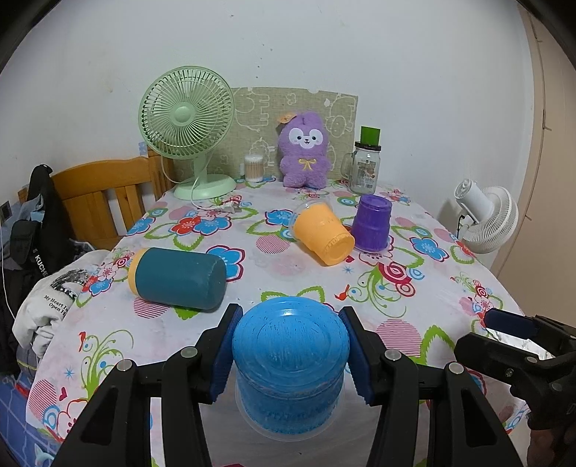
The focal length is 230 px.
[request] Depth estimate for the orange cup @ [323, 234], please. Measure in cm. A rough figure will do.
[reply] 30
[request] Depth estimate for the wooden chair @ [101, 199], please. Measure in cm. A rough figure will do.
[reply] 61
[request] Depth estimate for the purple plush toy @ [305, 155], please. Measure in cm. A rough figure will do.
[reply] 57
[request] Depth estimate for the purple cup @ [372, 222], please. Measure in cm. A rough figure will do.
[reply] 33
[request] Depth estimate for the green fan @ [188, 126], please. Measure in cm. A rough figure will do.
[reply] 41
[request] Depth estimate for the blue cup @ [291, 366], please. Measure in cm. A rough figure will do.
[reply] 8
